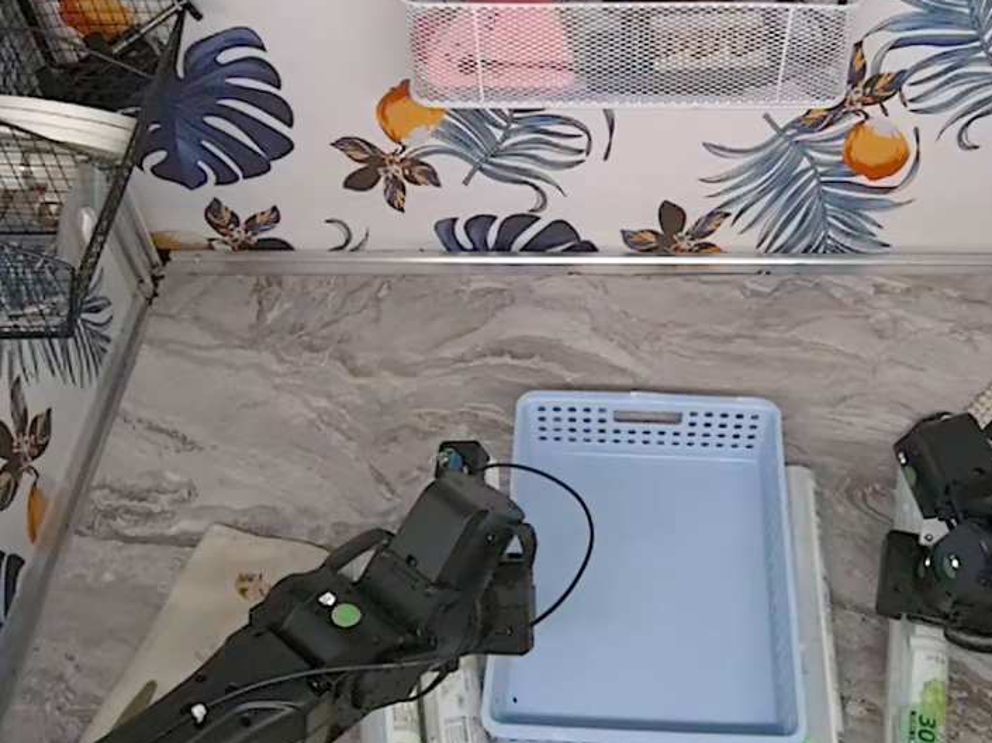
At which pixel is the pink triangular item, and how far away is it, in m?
(505, 37), 0.885 m
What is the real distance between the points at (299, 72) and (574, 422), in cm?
46.6
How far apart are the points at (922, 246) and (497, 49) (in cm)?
63.5
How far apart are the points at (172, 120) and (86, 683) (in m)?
0.585
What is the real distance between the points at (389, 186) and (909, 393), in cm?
62.7
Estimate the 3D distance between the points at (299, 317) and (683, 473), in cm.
47.0
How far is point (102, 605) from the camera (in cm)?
97.7
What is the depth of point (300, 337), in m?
1.168
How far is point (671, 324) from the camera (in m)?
1.183
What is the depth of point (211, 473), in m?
1.057
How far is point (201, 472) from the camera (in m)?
1.062
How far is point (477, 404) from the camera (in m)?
1.111
